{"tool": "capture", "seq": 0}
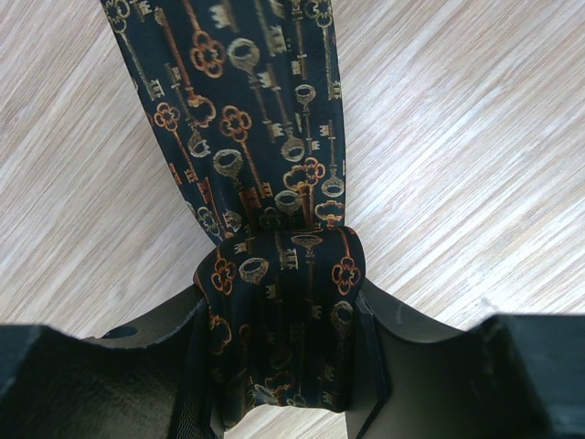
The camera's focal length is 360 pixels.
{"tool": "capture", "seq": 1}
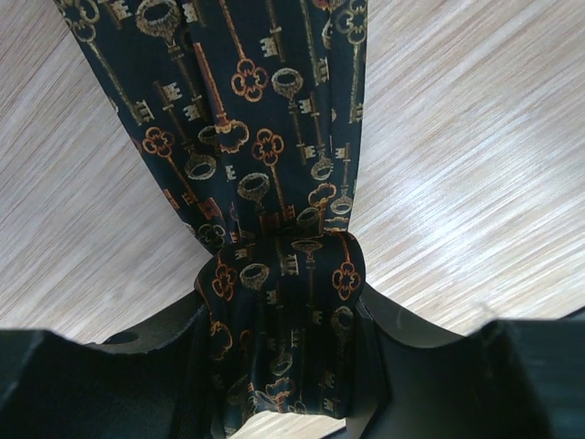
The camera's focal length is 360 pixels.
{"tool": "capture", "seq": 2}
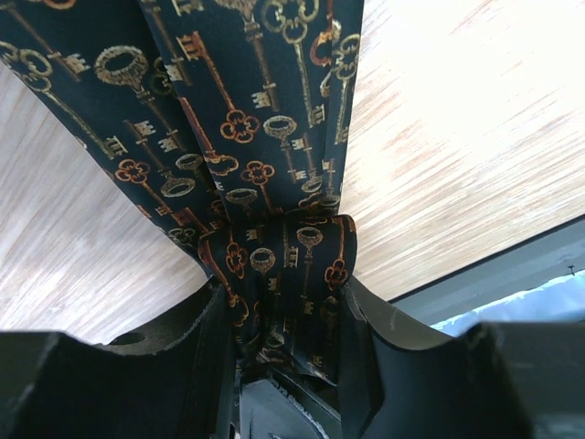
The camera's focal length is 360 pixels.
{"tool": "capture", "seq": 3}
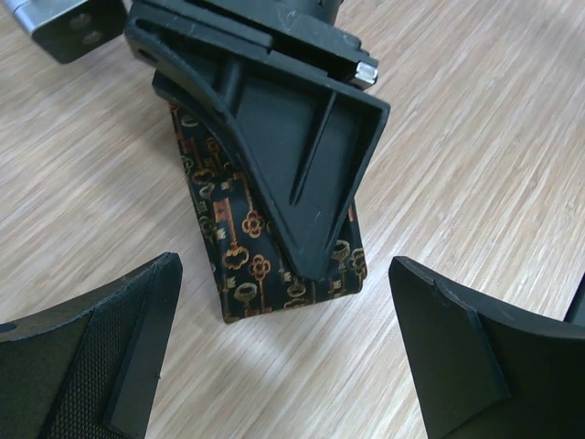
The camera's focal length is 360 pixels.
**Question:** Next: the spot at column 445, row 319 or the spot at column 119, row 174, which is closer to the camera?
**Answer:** The spot at column 445, row 319

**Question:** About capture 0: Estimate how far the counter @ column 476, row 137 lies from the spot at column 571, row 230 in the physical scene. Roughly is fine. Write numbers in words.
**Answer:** Six centimetres

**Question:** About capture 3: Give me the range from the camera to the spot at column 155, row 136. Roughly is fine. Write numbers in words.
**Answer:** Twenty-two centimetres

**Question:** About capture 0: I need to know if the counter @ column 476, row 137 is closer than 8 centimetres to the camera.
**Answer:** No

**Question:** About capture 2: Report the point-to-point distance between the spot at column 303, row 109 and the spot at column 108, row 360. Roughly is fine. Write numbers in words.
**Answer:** Seven centimetres

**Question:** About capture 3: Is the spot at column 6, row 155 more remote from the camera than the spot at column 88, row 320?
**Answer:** Yes

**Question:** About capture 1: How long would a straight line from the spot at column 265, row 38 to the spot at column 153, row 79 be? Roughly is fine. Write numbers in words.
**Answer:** Three centimetres

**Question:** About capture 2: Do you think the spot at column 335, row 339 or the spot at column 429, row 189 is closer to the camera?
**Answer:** The spot at column 335, row 339

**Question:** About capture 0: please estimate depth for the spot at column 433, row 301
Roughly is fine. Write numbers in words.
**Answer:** Sixteen centimetres

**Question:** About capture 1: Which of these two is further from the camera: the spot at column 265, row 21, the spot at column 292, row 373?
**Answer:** The spot at column 292, row 373

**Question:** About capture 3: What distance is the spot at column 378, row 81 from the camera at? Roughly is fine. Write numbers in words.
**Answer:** Twenty-six centimetres

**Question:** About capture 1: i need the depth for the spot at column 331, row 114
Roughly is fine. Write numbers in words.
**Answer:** Eleven centimetres

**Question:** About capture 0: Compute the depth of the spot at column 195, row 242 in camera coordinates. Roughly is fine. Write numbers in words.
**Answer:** Fifteen centimetres

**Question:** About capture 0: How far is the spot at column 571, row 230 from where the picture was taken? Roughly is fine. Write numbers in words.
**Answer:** Fifteen centimetres

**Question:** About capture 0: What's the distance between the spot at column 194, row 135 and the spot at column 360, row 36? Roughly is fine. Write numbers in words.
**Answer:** Seven centimetres

